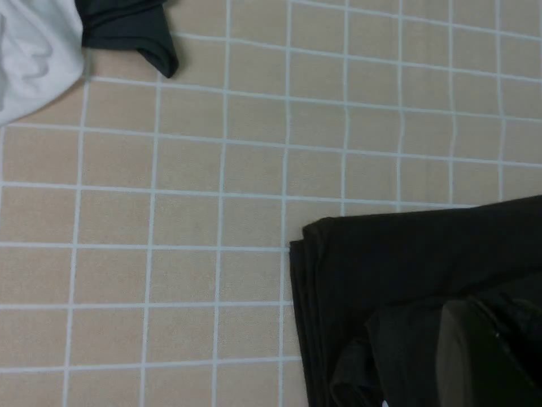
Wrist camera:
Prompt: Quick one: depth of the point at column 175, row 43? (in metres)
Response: 0.375 m

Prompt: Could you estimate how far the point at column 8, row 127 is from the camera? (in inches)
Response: 13.5 in

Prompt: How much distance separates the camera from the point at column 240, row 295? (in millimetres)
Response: 367 mm

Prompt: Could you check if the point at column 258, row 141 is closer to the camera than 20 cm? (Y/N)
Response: N

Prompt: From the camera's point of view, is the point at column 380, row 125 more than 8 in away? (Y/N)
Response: Y

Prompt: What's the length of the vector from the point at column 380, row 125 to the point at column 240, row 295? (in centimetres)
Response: 17.4 cm

